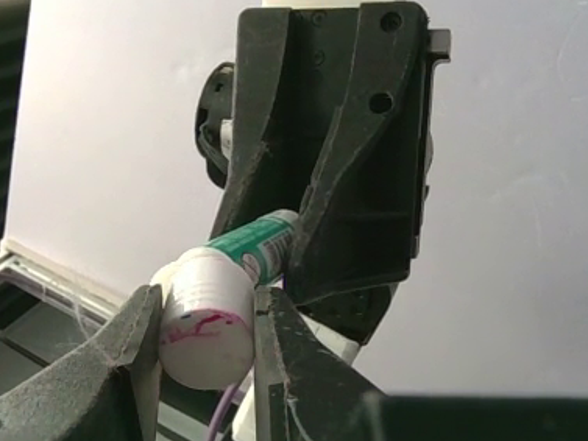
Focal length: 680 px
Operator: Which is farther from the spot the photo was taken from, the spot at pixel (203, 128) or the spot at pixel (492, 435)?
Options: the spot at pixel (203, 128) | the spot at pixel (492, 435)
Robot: the spot at pixel (203, 128)
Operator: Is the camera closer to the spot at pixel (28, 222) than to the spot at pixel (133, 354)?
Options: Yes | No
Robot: No
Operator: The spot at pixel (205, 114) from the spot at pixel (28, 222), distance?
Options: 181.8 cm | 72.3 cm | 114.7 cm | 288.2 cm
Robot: 72.3 cm
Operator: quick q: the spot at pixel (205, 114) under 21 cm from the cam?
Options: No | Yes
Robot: No
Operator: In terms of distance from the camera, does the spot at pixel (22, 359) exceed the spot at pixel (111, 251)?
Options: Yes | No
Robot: Yes
